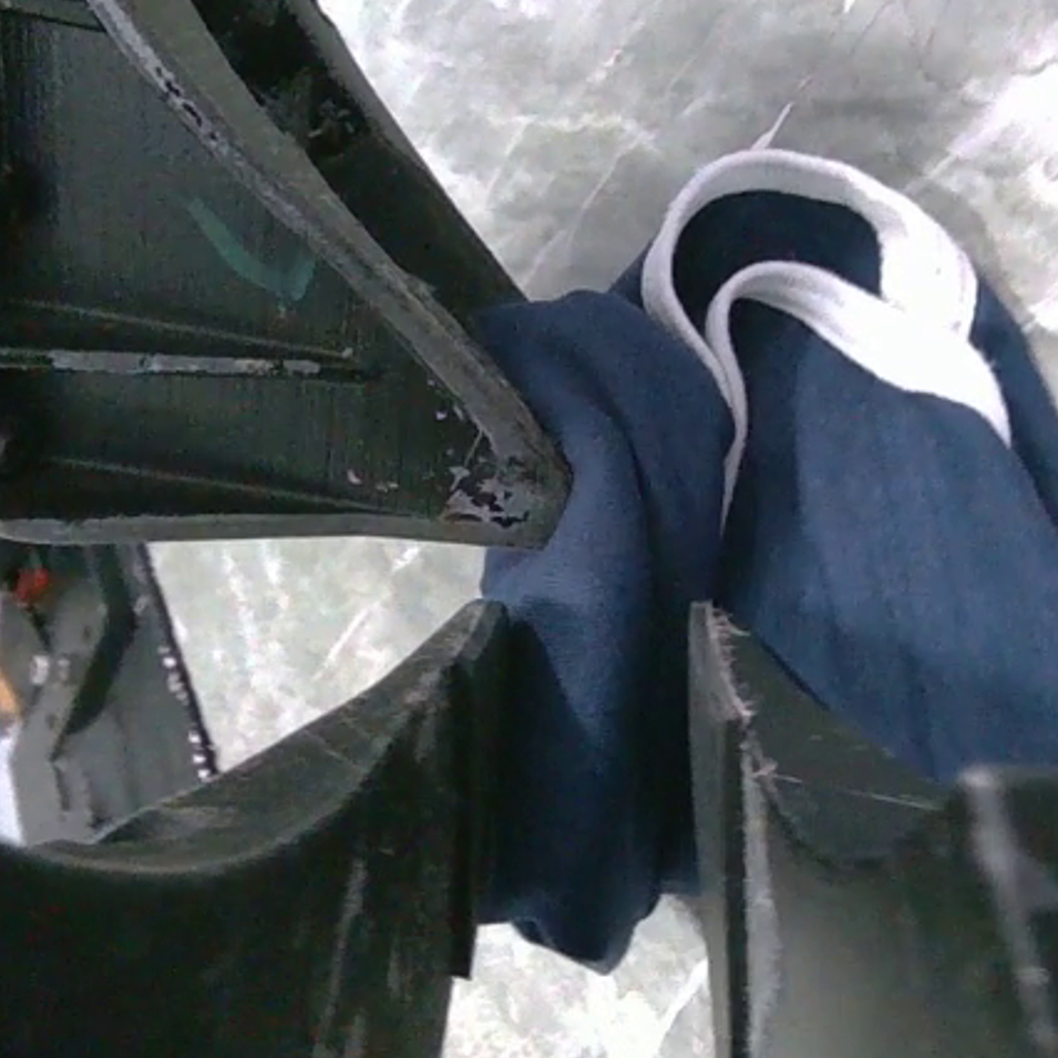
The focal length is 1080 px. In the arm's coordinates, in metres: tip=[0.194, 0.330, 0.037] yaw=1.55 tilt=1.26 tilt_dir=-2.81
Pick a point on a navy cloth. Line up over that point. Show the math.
Navy cloth: at (912, 562)
Where the gripper would land: (601, 629)
Offset right in the picture ≈ 0.038 m
Offset up in the picture ≈ 0.008 m
Picture right, in the arm's axes = (cos(yaw), sin(yaw)) = (cos(1.55), sin(1.55)) = (0.021, 1.000)
Picture up, in the arm's axes = (-sin(yaw), cos(yaw)) = (-1.000, 0.021)
Move = offset right × picture right + offset up × picture up = 0.038 × (0.021, 1.000) + 0.008 × (-1.000, 0.021) = (-0.007, 0.038) m
Target = tip + move = (0.194, 0.330) + (-0.007, 0.038) = (0.187, 0.368) m
Length of the move = √((-0.007)² + 0.038²) = 0.039 m
Already lined up (within 0.02 m)? 0.039 ≥ 0.02, so no
